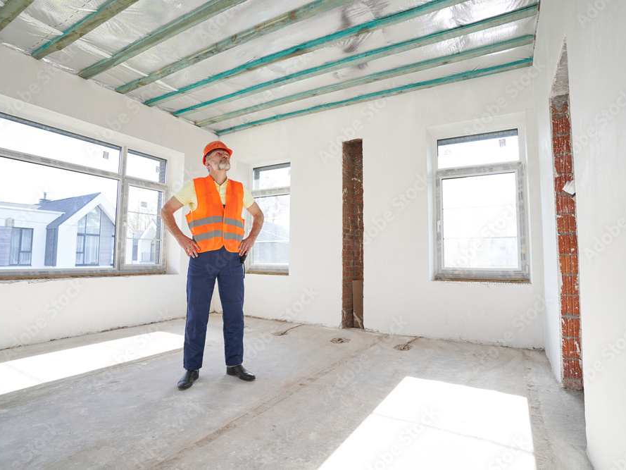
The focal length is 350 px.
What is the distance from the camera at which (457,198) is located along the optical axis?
161 inches

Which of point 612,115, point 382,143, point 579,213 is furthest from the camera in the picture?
point 382,143

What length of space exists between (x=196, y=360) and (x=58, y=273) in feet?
8.40

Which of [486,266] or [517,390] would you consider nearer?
[517,390]

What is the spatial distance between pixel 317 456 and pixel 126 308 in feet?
11.9

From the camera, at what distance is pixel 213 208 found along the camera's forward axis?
256cm

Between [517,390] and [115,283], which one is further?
[115,283]

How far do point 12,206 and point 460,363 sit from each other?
4.60m

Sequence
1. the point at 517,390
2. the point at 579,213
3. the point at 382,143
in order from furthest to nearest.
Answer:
the point at 382,143, the point at 517,390, the point at 579,213

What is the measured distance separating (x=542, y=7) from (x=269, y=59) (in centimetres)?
237

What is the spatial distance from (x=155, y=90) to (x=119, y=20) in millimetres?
1297

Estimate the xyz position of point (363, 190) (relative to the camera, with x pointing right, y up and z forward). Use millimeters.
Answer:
(644, 563, 4492)

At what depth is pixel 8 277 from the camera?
3559 millimetres

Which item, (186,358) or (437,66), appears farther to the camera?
(437,66)

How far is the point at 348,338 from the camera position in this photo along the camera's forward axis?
13.1 feet

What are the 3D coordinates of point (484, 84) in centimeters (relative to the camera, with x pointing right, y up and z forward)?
(186, 163, 383)

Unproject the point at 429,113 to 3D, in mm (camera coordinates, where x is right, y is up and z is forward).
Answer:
(1356, 1412, 4104)

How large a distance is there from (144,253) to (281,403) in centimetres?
351

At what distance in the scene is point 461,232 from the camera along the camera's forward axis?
405 cm

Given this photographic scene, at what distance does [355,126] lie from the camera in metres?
4.59

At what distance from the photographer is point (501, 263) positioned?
3.81 m

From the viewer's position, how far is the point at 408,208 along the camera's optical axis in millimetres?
4138

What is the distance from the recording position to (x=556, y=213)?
2.54m
